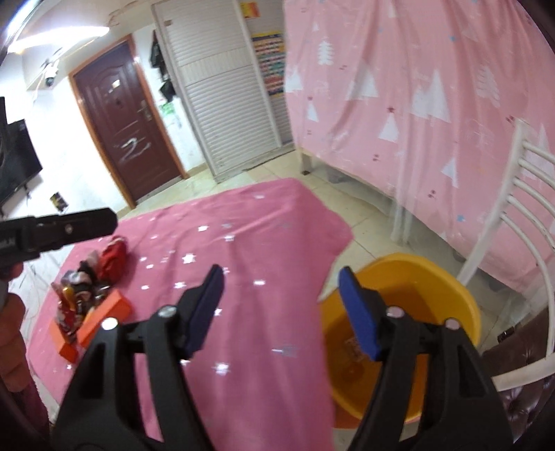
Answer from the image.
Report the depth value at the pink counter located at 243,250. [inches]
8.6 in.

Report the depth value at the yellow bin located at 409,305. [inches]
12.2 in.

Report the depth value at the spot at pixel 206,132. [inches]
70.9 in.

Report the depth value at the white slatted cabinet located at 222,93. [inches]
65.9 in.

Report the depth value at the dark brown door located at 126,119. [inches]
72.1 in.

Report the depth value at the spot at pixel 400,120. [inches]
31.0 in.

